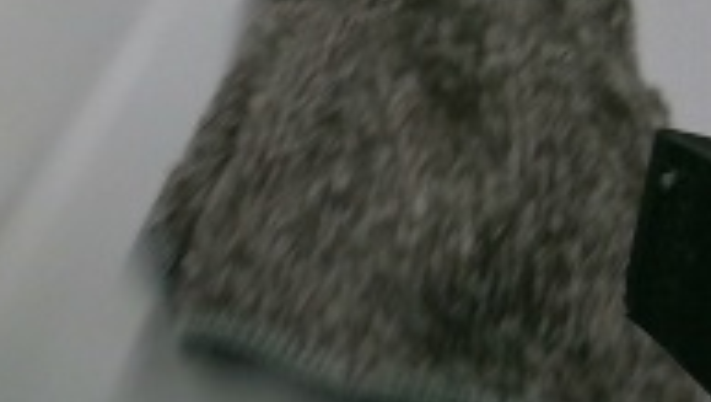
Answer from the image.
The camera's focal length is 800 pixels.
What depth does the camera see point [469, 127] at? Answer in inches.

~7.2in

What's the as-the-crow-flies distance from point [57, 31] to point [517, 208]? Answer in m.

~0.137m

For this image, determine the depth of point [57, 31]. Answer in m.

~0.220m

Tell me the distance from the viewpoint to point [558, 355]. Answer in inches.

~6.6in

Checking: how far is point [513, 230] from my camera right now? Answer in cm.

~17.1cm

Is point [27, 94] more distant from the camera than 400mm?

no

